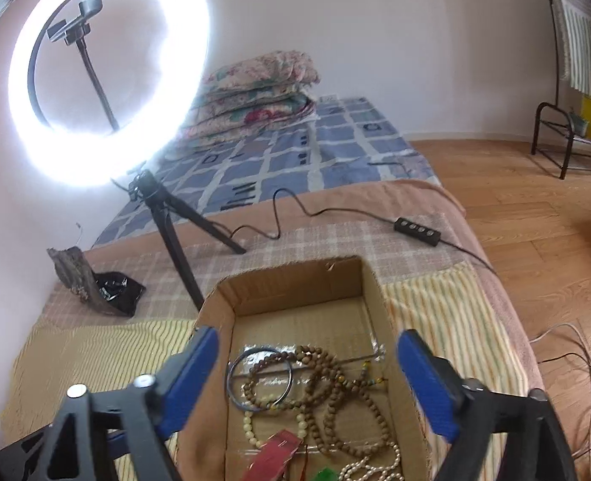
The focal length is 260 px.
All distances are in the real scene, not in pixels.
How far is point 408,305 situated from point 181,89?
311 millimetres

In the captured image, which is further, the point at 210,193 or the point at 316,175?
the point at 210,193

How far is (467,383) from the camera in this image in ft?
0.203

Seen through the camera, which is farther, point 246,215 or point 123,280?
point 246,215

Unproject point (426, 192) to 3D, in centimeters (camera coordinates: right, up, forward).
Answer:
(23.4, 8.9, 42.1)

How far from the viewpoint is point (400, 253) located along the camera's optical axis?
0.323m

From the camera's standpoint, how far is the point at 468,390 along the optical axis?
0.059 metres

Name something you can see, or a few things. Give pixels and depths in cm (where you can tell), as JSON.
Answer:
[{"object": "black tripod", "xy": [168, 225], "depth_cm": 29.1}, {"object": "pearls", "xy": [384, 476]}, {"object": "wooden beads", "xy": [333, 386], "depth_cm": 20.7}]

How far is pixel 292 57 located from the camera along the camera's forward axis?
0.811 m

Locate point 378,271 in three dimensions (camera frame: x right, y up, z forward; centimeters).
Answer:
(10.2, -3.7, 30.9)

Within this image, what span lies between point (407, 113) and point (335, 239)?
134.6 cm

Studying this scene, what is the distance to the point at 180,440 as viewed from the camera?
144 millimetres

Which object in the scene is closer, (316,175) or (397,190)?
(397,190)

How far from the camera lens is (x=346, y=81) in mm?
1240

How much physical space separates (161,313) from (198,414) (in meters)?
0.210

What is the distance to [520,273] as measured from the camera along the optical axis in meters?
0.570

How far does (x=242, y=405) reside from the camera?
209 mm

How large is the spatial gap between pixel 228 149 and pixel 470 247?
87.8cm
